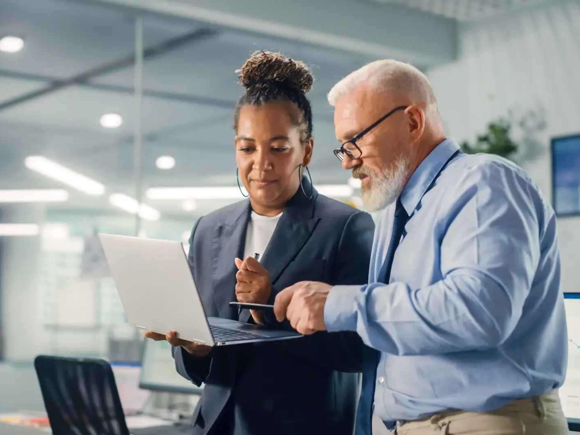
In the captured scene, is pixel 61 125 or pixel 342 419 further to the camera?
pixel 61 125

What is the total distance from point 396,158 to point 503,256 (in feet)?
1.14

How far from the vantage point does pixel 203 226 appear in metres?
1.84

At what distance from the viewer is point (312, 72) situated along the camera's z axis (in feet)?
6.00

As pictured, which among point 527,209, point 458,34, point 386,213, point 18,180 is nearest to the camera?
point 527,209

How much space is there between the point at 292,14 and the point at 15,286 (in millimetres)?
2386

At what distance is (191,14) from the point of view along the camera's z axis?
4.49 meters

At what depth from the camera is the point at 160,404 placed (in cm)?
348

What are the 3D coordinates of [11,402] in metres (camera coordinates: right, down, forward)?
(-1.50, 0.99, 3.91)

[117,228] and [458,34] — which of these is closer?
[117,228]

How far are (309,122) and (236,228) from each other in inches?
12.3

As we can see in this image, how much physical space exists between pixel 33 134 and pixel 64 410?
2043mm

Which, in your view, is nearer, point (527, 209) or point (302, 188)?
point (527, 209)

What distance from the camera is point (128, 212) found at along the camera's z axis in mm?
4465

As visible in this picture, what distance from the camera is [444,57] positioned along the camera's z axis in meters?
5.61

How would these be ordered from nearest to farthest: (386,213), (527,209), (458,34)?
(527,209) < (386,213) < (458,34)

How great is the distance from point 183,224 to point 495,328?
356cm

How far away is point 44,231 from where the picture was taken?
4122 mm

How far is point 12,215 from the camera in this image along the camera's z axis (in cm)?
400

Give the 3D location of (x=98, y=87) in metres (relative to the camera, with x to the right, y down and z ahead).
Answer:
(-1.15, -0.78, 4.38)

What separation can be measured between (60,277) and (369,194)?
10.1 ft

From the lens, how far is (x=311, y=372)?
5.36 ft

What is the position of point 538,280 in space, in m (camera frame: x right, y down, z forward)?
(0.43, 0.11, 1.28)
